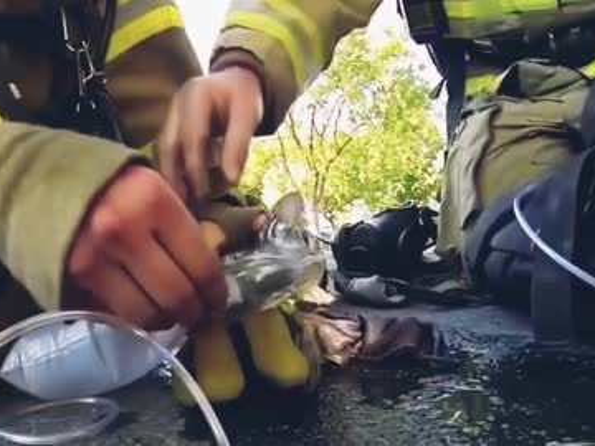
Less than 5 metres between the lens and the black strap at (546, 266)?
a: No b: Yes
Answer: b
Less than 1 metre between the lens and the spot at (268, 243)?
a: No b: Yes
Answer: a
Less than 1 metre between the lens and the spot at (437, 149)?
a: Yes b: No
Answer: b
